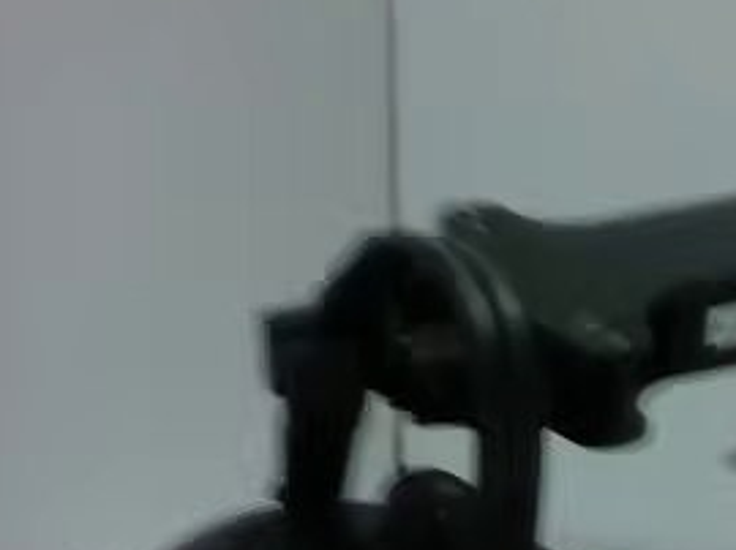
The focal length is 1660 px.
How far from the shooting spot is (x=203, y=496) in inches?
29.63

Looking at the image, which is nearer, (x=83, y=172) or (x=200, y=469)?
(x=83, y=172)

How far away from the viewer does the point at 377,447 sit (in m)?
0.93

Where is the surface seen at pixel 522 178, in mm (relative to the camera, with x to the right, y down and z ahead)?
(82, -52, 903)

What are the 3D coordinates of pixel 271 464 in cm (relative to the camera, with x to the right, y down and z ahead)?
(-4.8, 9.3, 81.1)

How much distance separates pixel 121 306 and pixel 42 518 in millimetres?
98

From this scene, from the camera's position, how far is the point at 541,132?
2.937 ft

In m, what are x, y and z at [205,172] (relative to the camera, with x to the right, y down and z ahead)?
(-0.073, -0.046, 0.747)

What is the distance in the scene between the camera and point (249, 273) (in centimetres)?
78.4

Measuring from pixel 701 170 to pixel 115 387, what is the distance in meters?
0.34

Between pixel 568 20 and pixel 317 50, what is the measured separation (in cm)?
13.6

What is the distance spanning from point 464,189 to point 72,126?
315 millimetres

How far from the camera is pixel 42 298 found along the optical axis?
0.64m

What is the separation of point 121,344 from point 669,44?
340 millimetres

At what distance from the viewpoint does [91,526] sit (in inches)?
26.37

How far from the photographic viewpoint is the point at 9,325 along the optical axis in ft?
2.03

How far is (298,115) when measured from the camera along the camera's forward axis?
0.83 m

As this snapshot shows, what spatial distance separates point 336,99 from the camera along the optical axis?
863mm

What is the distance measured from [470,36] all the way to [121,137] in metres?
0.28

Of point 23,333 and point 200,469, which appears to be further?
point 200,469
